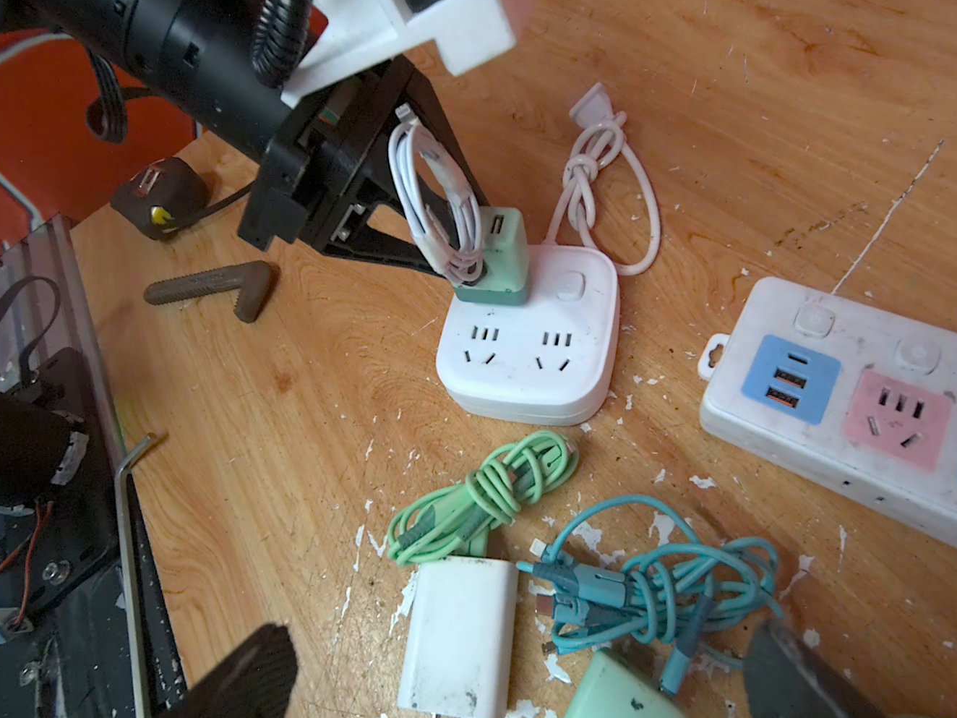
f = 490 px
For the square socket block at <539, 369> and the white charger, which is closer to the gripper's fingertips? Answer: The white charger
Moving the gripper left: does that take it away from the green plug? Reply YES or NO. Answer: NO
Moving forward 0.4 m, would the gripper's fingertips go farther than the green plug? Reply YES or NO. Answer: YES
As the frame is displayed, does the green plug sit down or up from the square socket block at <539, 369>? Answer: Up
